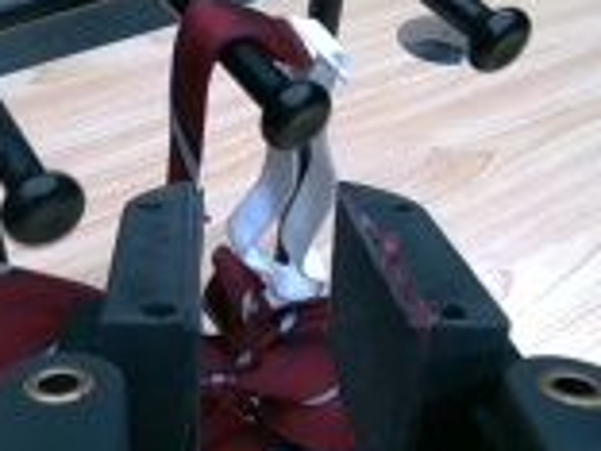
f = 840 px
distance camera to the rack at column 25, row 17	147 mm
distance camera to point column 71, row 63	445 mm
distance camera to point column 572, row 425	68 mm
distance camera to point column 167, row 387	77 mm
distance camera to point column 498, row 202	397 mm
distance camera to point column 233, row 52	141 mm
